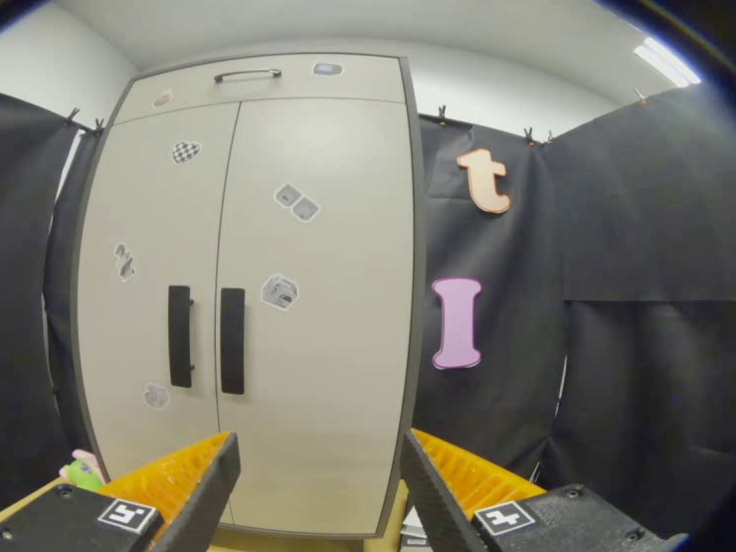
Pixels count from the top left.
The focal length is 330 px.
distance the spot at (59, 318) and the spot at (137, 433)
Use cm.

I'd say 74.3 cm.

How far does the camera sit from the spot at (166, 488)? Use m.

It's about 0.071 m away.

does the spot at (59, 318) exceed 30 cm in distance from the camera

yep

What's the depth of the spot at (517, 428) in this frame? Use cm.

I'd say 96.3 cm.

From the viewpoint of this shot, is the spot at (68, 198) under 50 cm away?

nope

